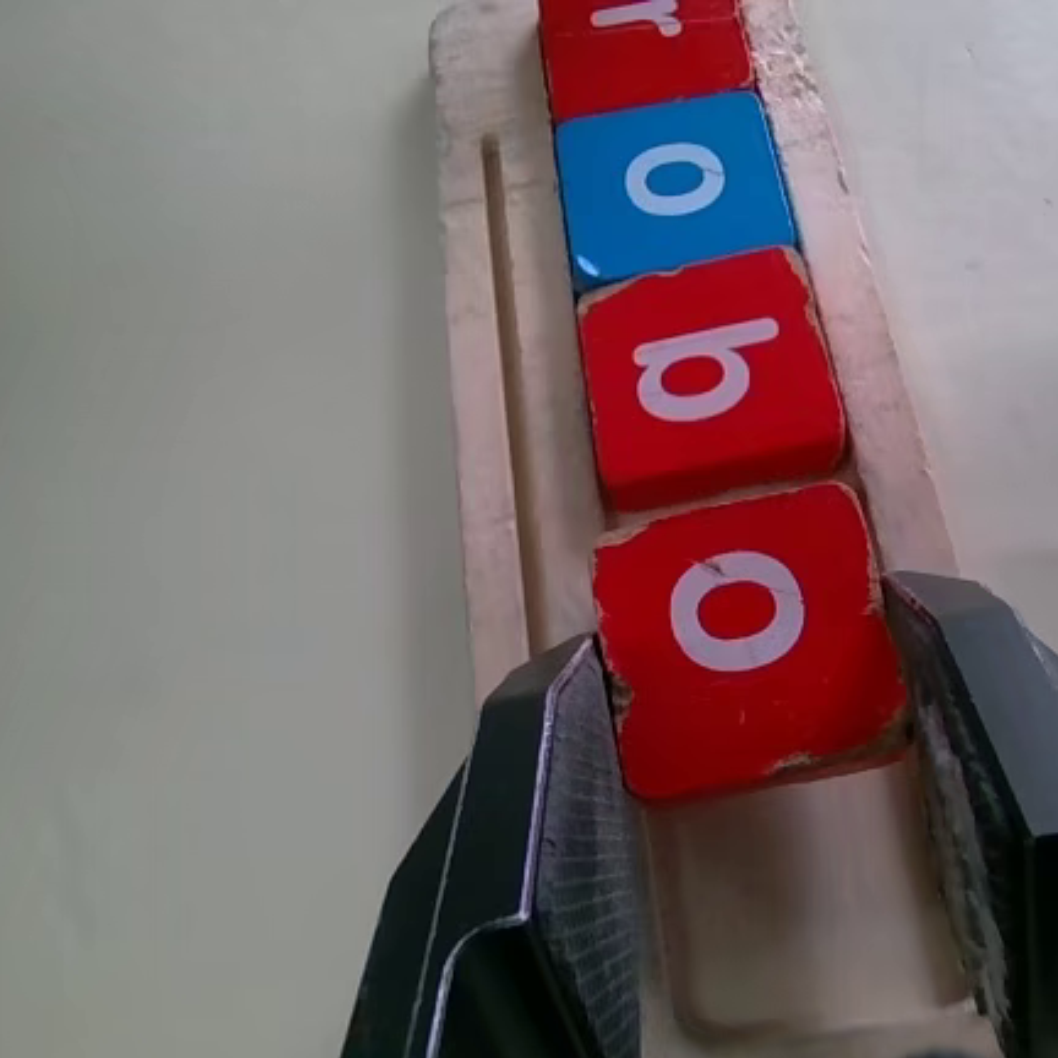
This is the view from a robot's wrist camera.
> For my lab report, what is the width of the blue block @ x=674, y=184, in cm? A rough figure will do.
approx. 3 cm
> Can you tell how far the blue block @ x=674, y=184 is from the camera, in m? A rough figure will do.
approx. 0.13 m
